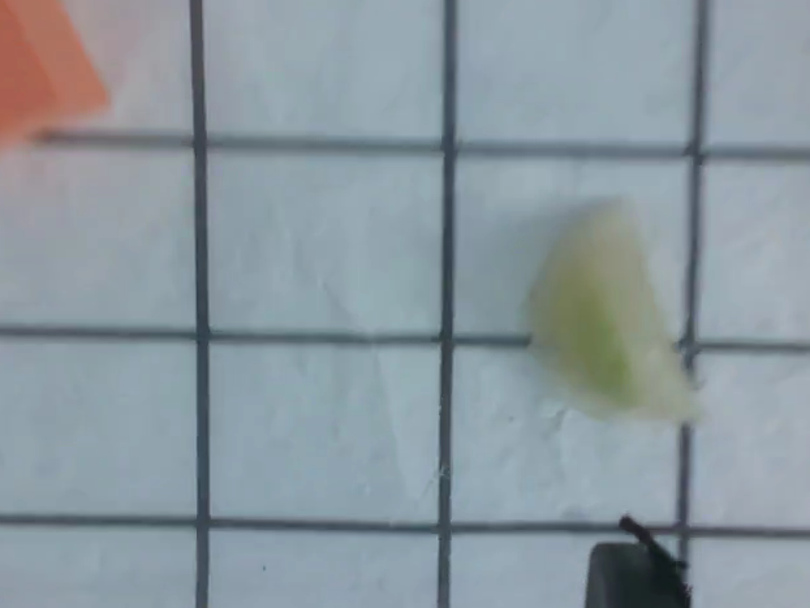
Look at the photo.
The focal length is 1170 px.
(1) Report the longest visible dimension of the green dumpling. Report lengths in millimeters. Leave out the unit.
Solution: 41
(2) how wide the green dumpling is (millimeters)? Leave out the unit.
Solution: 27
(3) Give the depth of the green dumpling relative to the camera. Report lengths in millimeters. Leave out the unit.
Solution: 233
